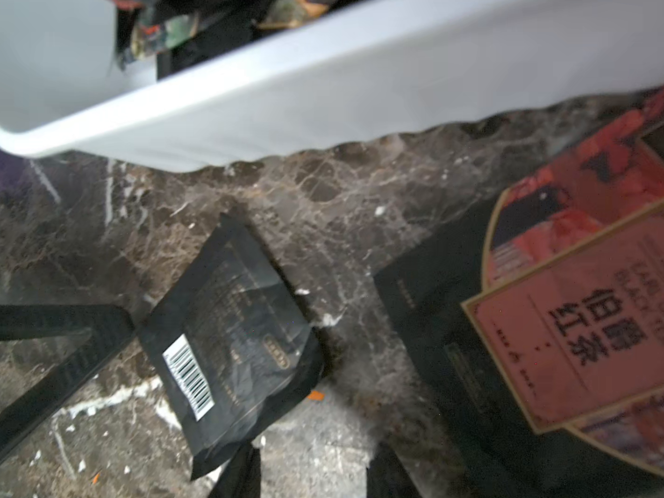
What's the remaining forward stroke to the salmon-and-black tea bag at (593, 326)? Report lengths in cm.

0.6 centimetres

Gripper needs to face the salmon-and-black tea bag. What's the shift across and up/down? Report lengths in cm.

7.4 centimetres to the right; 4.0 centimetres up

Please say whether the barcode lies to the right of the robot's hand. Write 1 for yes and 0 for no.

0

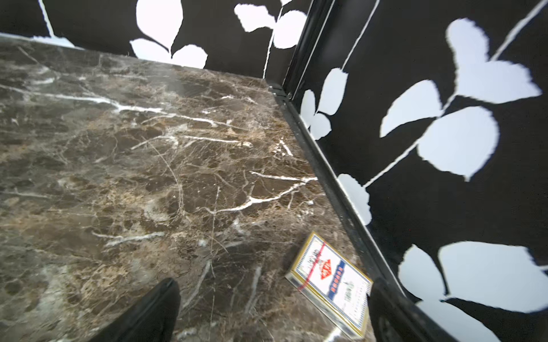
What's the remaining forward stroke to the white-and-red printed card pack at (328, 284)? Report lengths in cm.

7.1 centimetres

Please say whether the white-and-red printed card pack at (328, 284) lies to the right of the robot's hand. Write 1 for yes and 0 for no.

1

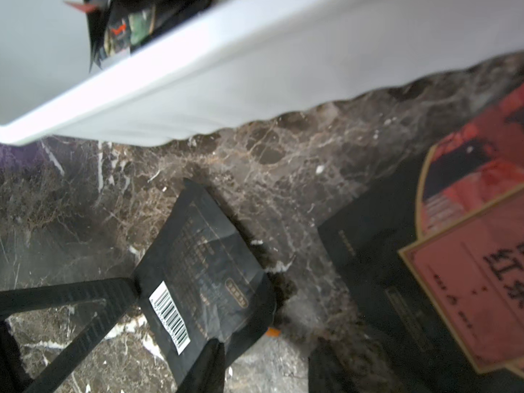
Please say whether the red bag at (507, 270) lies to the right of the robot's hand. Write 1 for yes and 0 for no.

1

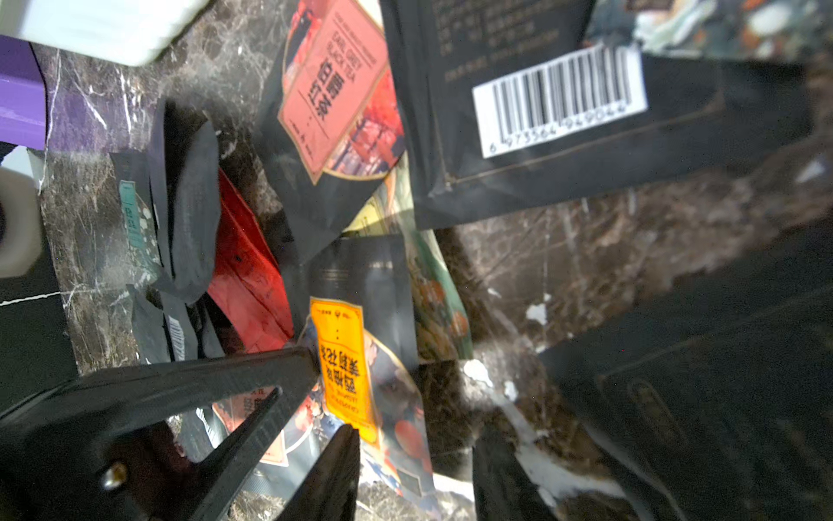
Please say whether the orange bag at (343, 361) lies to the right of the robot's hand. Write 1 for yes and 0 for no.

0

